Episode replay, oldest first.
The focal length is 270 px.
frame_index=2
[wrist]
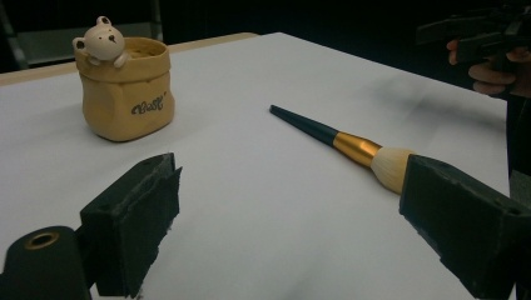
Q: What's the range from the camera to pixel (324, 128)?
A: 29.4cm
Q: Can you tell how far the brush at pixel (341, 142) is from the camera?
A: 27.7cm
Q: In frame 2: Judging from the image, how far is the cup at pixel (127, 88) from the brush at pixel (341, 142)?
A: 20.6cm
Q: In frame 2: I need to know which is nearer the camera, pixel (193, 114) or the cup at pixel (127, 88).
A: the cup at pixel (127, 88)
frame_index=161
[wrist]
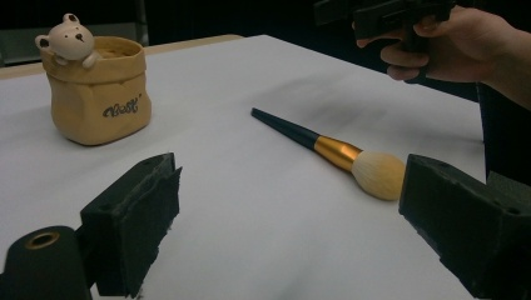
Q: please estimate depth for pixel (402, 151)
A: 32.1cm
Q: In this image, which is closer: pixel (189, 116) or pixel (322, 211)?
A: pixel (322, 211)
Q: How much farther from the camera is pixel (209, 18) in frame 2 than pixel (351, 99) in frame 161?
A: 114.3cm
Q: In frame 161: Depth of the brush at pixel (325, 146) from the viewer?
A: 27.1cm
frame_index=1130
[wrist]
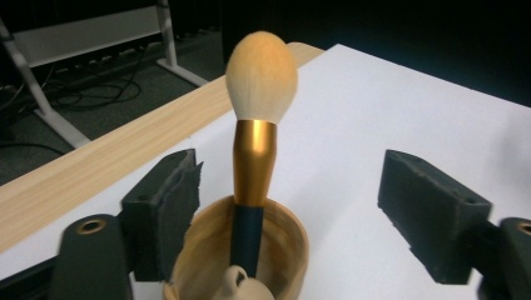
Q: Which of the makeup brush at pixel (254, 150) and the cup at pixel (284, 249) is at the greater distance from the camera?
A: the cup
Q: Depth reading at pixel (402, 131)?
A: 35.4cm
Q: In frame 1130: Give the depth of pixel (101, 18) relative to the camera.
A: 138.6cm
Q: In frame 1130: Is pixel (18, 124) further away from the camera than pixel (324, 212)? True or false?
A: true
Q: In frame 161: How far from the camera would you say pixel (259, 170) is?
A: 25.0cm
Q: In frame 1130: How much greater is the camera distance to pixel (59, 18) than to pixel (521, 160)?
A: 102.4cm
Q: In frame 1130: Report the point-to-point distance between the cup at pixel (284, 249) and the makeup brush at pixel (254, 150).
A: 6.7cm
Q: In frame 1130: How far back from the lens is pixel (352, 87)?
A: 42.9cm
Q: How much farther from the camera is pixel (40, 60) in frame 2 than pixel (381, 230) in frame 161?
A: 123.1cm
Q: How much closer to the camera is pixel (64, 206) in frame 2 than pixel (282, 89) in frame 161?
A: 22.9cm
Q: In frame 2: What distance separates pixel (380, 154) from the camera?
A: 25.1cm
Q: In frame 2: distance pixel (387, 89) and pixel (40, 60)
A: 176.1cm
